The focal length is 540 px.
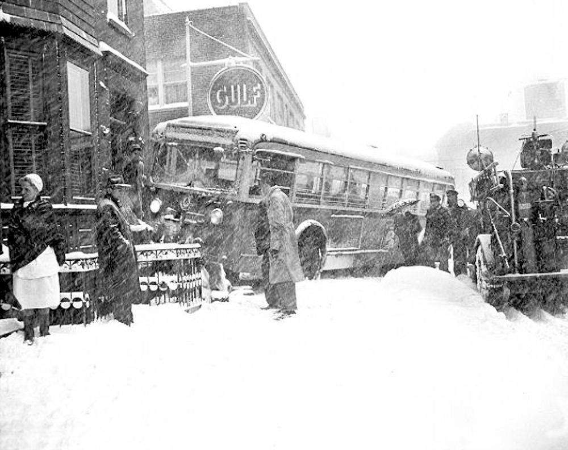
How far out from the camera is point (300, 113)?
3034cm

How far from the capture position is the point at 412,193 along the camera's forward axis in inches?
475

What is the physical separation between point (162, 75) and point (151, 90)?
0.68 meters

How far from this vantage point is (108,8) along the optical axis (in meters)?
10.1

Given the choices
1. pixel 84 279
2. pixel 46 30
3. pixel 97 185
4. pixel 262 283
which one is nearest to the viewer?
pixel 84 279

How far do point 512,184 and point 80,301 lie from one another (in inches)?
206

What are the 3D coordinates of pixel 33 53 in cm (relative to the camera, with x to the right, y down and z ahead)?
(-311, -214, 671)

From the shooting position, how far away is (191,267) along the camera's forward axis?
20.9 ft

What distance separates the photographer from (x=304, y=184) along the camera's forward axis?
921 centimetres

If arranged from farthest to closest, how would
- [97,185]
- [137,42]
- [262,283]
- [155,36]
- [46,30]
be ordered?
[155,36] > [137,42] > [262,283] > [97,185] > [46,30]

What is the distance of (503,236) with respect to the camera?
6.82 metres

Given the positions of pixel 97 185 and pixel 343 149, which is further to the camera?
pixel 343 149

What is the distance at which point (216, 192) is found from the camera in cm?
831

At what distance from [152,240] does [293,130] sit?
3.29 m

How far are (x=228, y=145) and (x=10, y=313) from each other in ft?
14.0

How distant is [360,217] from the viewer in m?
10.3

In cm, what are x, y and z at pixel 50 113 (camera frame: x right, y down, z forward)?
(-293, -140, 679)

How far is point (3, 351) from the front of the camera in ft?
14.0

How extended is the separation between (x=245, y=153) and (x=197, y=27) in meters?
11.3

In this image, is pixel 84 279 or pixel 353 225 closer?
pixel 84 279

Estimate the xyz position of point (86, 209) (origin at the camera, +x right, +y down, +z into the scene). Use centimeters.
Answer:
(-260, -21, 711)

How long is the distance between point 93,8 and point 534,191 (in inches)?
266

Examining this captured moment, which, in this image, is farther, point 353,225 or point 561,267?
point 353,225
